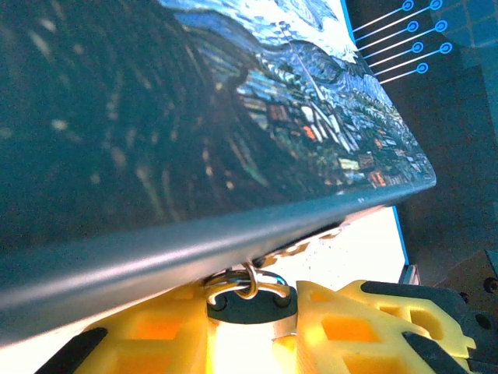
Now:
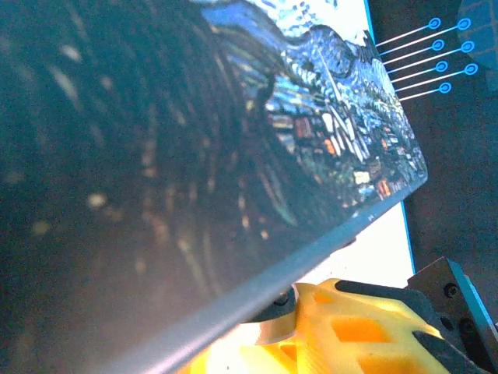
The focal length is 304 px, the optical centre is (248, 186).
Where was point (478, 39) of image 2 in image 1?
[451, 18]
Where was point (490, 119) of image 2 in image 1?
[467, 96]
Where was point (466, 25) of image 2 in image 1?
[438, 5]
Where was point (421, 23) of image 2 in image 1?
[395, 6]
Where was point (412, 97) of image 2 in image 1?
[392, 79]
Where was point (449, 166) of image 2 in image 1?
[431, 144]
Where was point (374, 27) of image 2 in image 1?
[350, 13]
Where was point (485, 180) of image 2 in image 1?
[467, 155]
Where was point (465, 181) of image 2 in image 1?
[448, 158]
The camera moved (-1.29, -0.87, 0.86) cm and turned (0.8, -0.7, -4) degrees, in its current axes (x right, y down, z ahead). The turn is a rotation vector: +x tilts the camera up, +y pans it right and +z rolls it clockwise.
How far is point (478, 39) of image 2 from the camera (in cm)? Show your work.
Same point in image 1: (451, 18)
Lens distortion: small
Without the rotation = (451, 18) rotated by (-0.8, 0.7, 4) degrees = (466, 37)
Parallax in x = 466 - 478 = -12 px
Pixels from centre = 466 - 248 = 218 px
Depth = (focal length * move right - pixels from centre * move ahead) / parallax = (304 * (-1.29) - 218 * 0.86) / (-12) = (-392.16 - 187.48) / (-12) = -579.64 / (-12) = 48.3 cm
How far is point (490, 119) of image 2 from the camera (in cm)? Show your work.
Same point in image 1: (467, 96)
Lens distortion: small
Without the rotation = (467, 96) rotated by (-0.8, 0.7, 4) degrees = (478, 115)
Parallax in x = 478 - 490 = -12 px
Pixels from centre = 478 - 248 = 230 px
Depth = (focal length * move right - pixels from centre * move ahead) / parallax = (304 * (-1.29) - 230 * 0.86) / (-12) = (-392.16 - 197.8) / (-12) = -589.96 / (-12) = 49.2 cm
